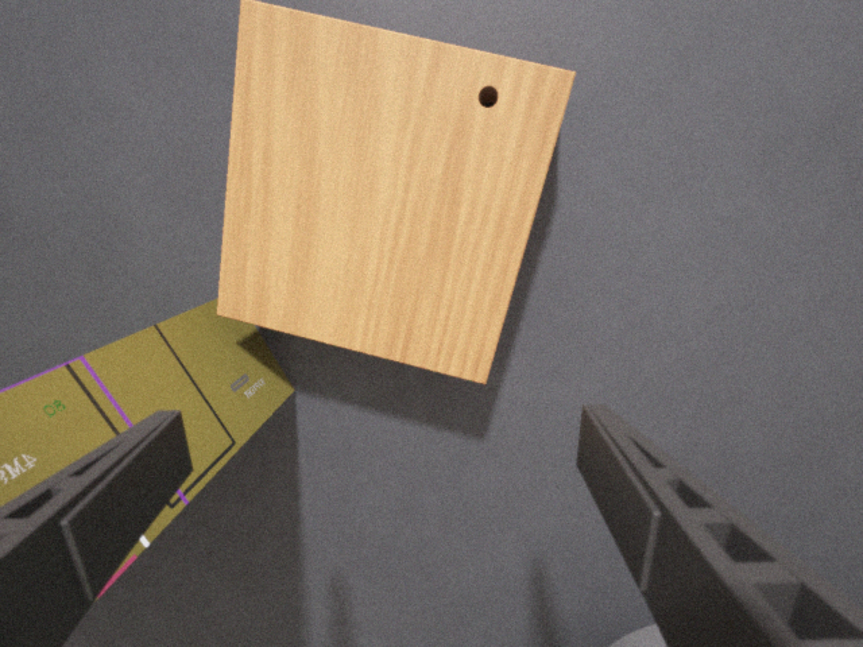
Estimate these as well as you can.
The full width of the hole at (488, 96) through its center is 0.6 centimetres.
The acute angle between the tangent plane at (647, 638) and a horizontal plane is 77 deg.
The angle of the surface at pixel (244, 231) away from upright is 90 deg.
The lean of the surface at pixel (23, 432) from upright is 0 deg.
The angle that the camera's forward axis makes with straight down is 19 deg.
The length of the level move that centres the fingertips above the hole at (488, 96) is 7.8 centimetres.
